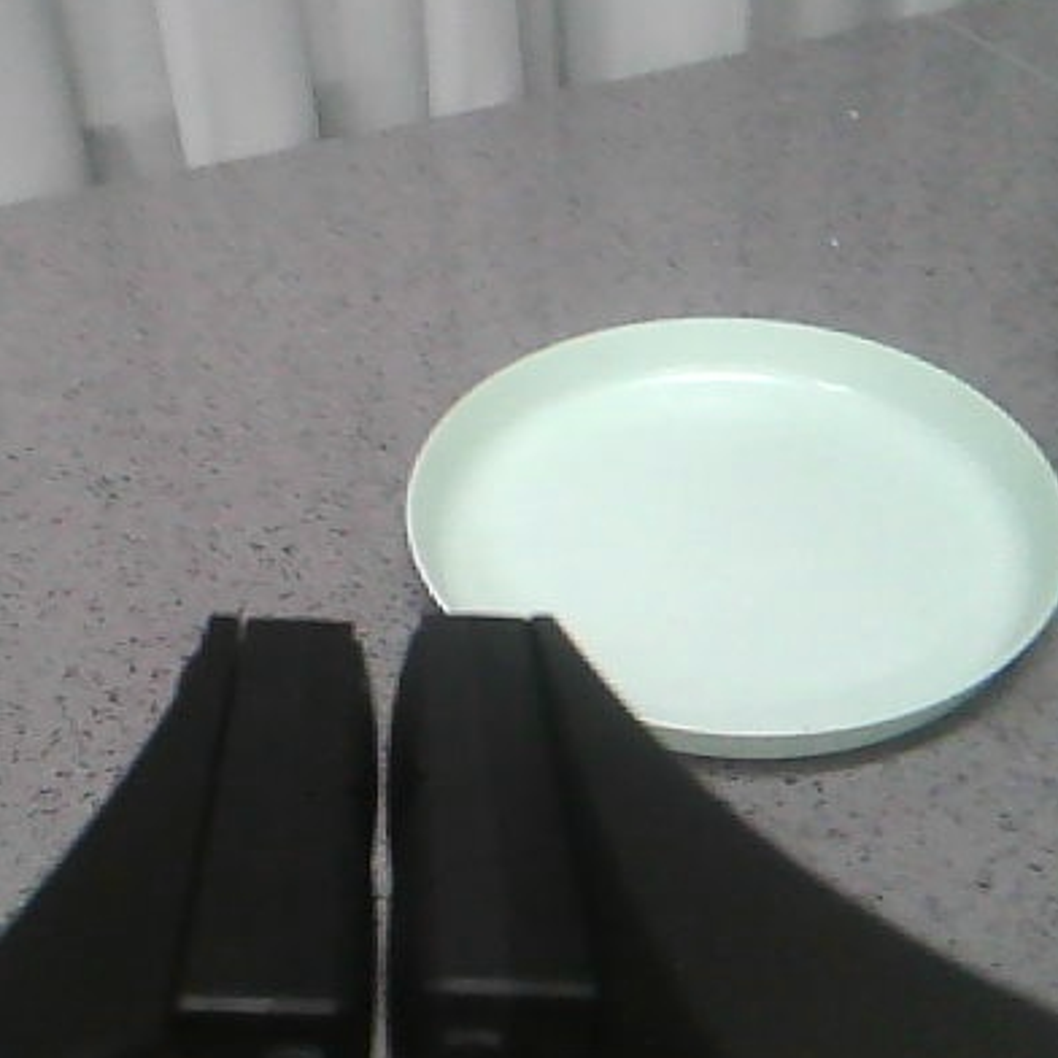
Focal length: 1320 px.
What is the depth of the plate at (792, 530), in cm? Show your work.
True span ~ 18.2 cm
Edges: (498, 372), (996, 671)
Span in the image = sqrt((996 - 498)**2 + (671 - 372)**2) = 581 px
Depth = focal length * true span / span in the image = 1320 * 18.2 / 581 = 41.3 cm
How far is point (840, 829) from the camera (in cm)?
31.5
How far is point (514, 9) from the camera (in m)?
0.691
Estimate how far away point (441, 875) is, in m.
0.083
